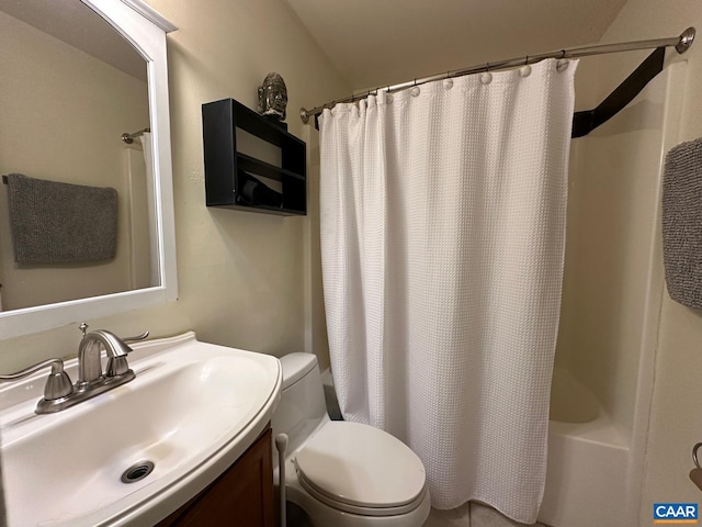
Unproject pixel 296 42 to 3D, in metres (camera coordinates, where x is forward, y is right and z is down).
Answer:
(1.45, -0.29, -1.16)

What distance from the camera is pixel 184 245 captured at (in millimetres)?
944

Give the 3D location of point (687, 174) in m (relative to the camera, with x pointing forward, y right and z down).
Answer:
(0.83, 1.01, -0.27)

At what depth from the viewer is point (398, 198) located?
1.28 metres

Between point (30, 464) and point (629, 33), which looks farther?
point (629, 33)

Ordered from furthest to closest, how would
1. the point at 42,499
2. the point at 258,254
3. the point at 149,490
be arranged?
the point at 258,254 > the point at 42,499 > the point at 149,490

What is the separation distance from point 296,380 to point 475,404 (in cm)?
78

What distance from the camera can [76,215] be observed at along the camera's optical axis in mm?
700

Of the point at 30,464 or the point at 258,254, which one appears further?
the point at 258,254

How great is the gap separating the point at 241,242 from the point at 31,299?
2.07 ft

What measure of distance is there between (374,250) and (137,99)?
977 millimetres

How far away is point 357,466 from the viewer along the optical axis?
1002 millimetres

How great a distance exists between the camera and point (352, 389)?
4.72 feet

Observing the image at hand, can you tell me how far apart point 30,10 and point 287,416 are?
1330 millimetres

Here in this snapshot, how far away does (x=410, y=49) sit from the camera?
1673 mm

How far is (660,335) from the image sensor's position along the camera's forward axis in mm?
1024

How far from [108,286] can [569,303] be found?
95.7 inches

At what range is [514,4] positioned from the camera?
134 centimetres

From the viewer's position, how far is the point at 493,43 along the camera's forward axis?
5.35ft

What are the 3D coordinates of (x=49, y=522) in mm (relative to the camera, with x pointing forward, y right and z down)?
(384, -421, 361)

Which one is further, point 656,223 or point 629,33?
point 629,33

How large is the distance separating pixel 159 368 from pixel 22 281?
1.15ft

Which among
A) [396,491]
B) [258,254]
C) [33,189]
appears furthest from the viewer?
[258,254]
